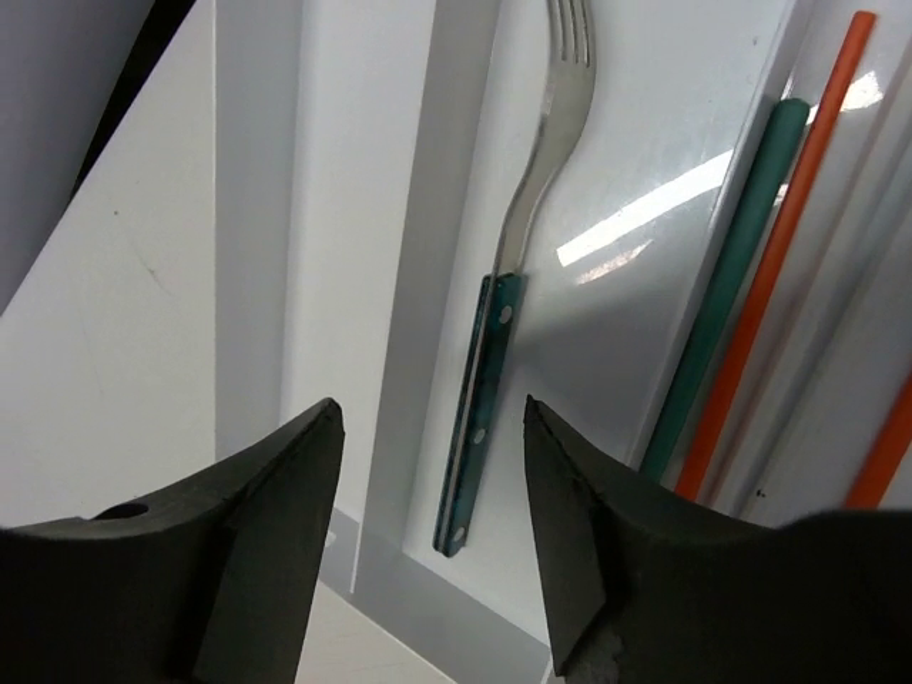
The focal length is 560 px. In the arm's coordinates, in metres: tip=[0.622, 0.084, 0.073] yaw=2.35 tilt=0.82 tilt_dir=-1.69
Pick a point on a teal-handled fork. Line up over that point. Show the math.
Teal-handled fork: pixel (492, 362)
Spot straight below the gripper: (516, 367)
Gap right in the picture ≈ -0.006 m
Gap up in the picture ≈ 0.002 m
Picture right, in the arm's axes = (cos(yaw), sin(yaw)) = (cos(2.35), sin(2.35)) = (-0.703, 0.711)
Picture up, in the arm's axes = (-sin(yaw), cos(yaw)) = (-0.711, -0.703)
Move = gap right × picture right + gap up × picture up = -0.006 × (-0.703, 0.711) + 0.002 × (-0.711, -0.703) = (0.003, -0.006) m
Target = tip + move = (0.622, 0.084) + (0.003, -0.006) = (0.625, 0.078) m
Length of the move = √(0.003² + (-0.006)²) = 0.007 m
Lined up before the move (within 0.02 m)? 0.007 < 0.02, so yes
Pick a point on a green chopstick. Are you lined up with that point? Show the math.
Green chopstick: pixel (727, 287)
Spot straight below the gripper: (516, 367)
Gap right in the picture ≈ 0.061 m
Gap up in the picture ≈ 0.035 m
Picture right, in the arm's axes = (cos(yaw), sin(yaw)) = (cos(2.35), sin(2.35)) = (-0.703, 0.711)
Picture up, in the arm's axes = (-sin(yaw), cos(yaw)) = (-0.711, -0.703)
Move = gap right × picture right + gap up × picture up = 0.061 × (-0.703, 0.711) + 0.035 × (-0.711, -0.703) = (-0.068, 0.019) m
Target = tip + move = (0.622, 0.084) + (-0.068, 0.019) = (0.554, 0.103) m
Length of the move = √((-0.068)² + 0.019²) = 0.071 m
Lined up (within 0.02 m)? 0.071 ≥ 0.02, so no
